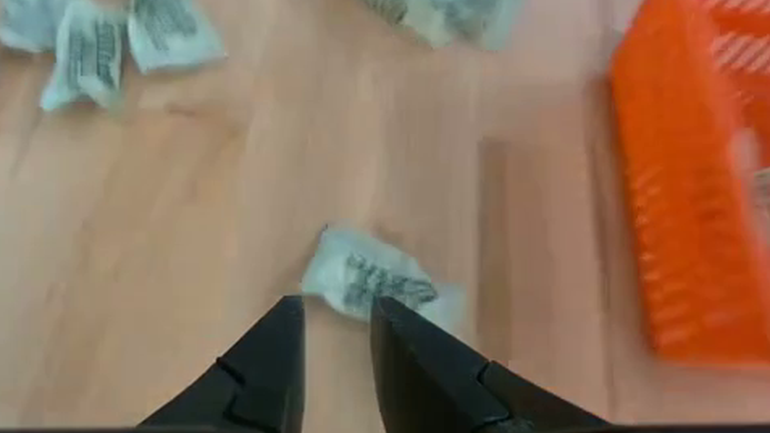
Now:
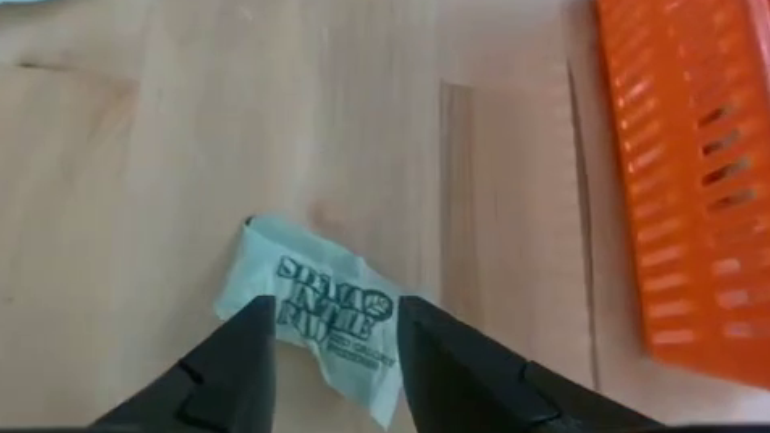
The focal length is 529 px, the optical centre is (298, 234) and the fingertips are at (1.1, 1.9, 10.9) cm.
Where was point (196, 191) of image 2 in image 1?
[287, 204]
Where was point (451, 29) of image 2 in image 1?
[490, 99]
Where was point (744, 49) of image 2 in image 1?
[705, 119]
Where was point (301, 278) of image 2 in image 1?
[365, 268]
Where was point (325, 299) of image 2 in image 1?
[383, 285]
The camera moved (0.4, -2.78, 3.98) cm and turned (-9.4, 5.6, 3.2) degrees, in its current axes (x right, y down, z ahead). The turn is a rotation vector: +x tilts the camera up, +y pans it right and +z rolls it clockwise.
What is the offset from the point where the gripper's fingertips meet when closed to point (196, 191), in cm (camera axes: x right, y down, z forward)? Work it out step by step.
Match in image 1: (287, 204)
Lens distortion: small
Without the rotation = (287, 204) rotated by (9.4, -5.6, -3.2) degrees = (230, 117)
Shift in y = 117 - 191 = -74 px
Pixels from centre = 117 - 234 = -117 px
Depth = (focal length · move down - pixels from centre · move ahead) / shift = (529 · (-2.78) - (-117) · 3.98) / (-74) = (-1470.62 - (-465.66)) / (-74) = -1004.96 / (-74) = 13.6 cm
Right of the camera = (x - centre x) · depth / focal length = (196 - 298) · 13.6 / 529 = -2.6 cm
Down from the camera = (y - centre y) · depth / focal length = (191 - 234) · 13.6 / 529 = -1.1 cm
From the fingertips = (right, down, depth) - fingertips = (-2.6, -1.1, 13.6) - (1.1, 1.9, 10.9) = (-3.7, -3.0, 2.7) cm
Would closing now pinch that exact spot? no
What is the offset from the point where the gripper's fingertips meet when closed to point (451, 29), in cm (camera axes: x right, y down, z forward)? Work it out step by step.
Match in image 1: (490, 99)
Lens distortion: small
Without the rotation = (490, 99) rotated by (9.4, -5.6, -3.2) degrees = (432, -2)
Shift in y = -2 - 29 = -31 px
Pixels from centre = -2 - 234 = -236 px
Depth = (focal length · move down - pixels from centre · move ahead) / shift = (529 · (-2.78) - (-236) · 3.98) / (-31) = (-1470.62 - (-939.28)) / (-31) = -531.34 / (-31) = 17.1 cm
Right of the camera = (x - centre x) · depth / focal length = (451 - 298) · 17.1 / 529 = 4.9 cm
Down from the camera = (y - centre y) · depth / focal length = (29 - 234) · 17.1 / 529 = -6.6 cm
From the fingertips = (right, down, depth) - fingertips = (4.9, -6.6, 17.1) - (1.1, 1.9, 10.9) = (3.8, -8.5, 6.2) cm
Would closing now pinch that exact spot? no
